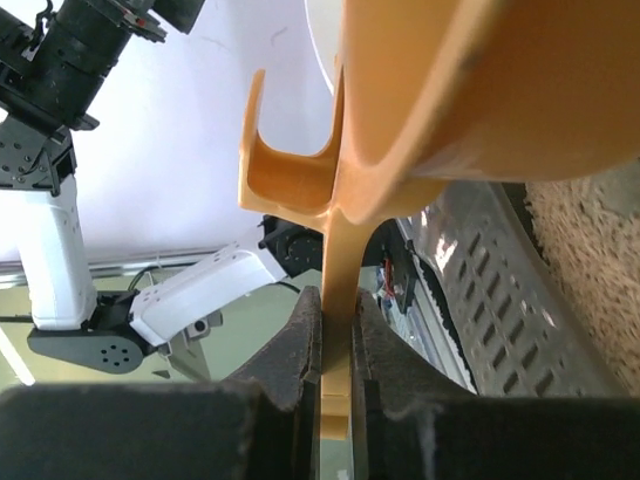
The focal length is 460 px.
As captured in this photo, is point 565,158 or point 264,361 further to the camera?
point 264,361

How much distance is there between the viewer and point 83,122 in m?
0.457

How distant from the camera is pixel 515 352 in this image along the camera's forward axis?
0.505ft

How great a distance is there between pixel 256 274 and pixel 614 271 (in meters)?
0.425

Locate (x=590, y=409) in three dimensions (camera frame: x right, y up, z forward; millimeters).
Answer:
(20, -13, 33)

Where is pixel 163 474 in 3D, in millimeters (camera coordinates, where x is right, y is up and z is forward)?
(-10, -16, 31)

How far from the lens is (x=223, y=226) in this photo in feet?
2.976

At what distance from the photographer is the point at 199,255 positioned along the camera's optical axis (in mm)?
917

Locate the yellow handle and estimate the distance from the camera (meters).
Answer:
[339, 279], 0.114 meters

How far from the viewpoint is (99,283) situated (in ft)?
3.001

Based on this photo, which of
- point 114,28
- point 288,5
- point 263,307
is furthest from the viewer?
point 263,307

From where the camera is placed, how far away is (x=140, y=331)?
0.563 metres

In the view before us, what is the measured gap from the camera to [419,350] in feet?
1.617

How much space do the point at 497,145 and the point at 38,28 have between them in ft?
1.605

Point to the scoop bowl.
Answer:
(517, 68)

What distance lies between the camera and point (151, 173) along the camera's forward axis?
0.811 m

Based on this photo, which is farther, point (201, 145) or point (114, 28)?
point (201, 145)

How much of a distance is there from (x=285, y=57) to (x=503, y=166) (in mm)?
718

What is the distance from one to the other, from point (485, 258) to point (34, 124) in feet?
1.434
